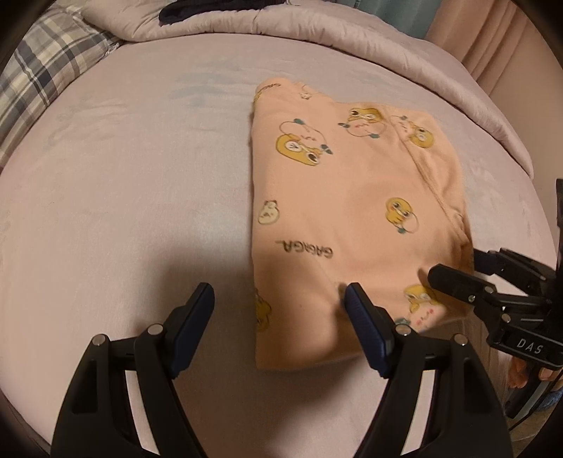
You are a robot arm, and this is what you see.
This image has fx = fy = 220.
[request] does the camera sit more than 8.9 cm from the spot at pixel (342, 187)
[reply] Yes.
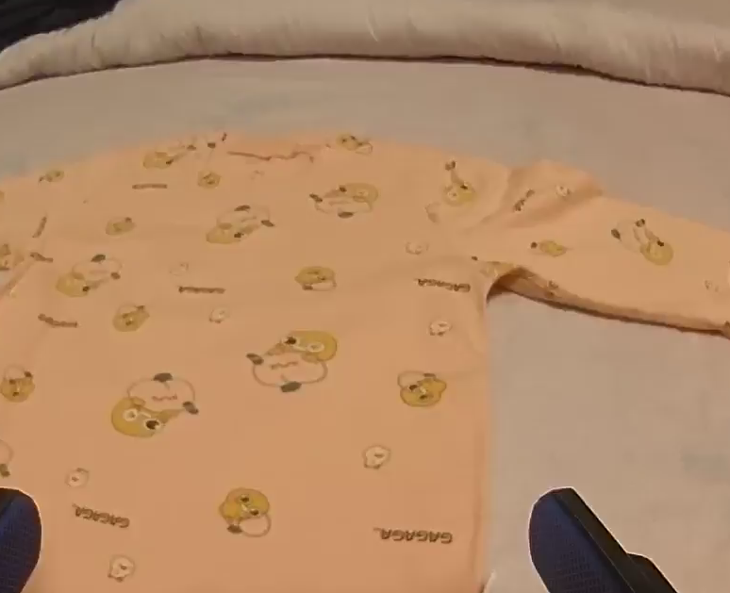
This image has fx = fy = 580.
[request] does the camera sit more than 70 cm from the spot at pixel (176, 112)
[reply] No.
